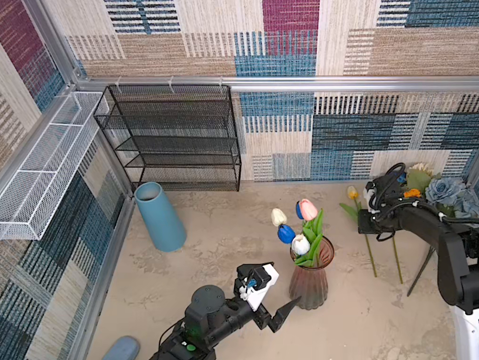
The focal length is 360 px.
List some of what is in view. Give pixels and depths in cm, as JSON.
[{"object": "black wire shelf rack", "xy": [185, 137], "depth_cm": 113.2}]
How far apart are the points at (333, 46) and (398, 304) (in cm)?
69.6
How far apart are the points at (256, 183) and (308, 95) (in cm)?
37.5
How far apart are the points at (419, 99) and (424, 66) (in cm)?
10.6
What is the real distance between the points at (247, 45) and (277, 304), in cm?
64.5
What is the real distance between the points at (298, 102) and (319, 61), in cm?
13.8
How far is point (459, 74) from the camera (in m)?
0.988
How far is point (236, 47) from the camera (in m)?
0.912
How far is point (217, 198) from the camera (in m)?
1.205
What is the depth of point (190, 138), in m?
1.141
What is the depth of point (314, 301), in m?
0.908
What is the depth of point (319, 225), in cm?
80.8
